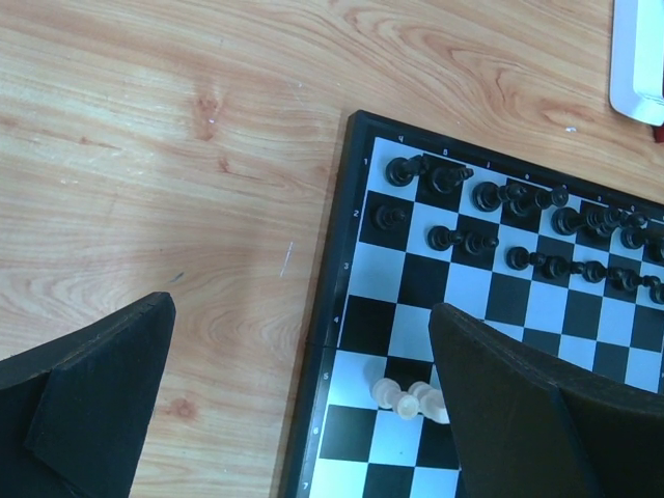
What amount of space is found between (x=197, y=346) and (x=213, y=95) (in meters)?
0.144

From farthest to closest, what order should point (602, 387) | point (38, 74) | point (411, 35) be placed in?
point (411, 35) → point (38, 74) → point (602, 387)

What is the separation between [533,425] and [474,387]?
0.090ft

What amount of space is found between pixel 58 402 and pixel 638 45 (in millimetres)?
417

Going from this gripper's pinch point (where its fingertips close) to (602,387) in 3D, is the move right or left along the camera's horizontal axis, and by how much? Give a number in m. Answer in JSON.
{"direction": "right", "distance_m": 0.059}

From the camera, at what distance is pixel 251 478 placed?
0.845ft

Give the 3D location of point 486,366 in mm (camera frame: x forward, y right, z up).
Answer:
(105, 35, -27)

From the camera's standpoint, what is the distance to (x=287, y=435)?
10.45 inches

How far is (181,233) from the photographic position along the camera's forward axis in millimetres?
249

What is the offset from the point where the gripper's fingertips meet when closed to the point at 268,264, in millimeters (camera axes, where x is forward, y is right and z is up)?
(116, -27, 11)

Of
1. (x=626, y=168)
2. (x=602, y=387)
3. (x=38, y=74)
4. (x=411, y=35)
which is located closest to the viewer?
(x=602, y=387)

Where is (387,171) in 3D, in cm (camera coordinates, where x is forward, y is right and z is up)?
(27.1, 3.3, 4.6)

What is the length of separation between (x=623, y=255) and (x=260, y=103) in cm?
27.5

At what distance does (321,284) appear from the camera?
10.43 inches

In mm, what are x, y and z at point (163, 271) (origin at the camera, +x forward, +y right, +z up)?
(245, -95, -12)

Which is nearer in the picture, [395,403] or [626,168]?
[395,403]

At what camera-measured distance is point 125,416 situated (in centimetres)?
10.8

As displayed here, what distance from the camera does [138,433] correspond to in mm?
117

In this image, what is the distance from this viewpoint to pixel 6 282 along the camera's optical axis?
21.9 cm

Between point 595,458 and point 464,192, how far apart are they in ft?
0.778

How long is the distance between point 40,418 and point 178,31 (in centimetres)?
23.9

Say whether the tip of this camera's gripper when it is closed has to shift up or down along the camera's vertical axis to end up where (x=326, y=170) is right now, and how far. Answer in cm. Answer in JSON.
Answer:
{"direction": "up", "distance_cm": 6.8}

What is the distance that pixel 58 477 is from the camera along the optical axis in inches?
3.06

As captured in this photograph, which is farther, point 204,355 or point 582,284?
point 582,284

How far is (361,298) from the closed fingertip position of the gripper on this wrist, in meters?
0.121

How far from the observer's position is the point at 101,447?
0.310 ft
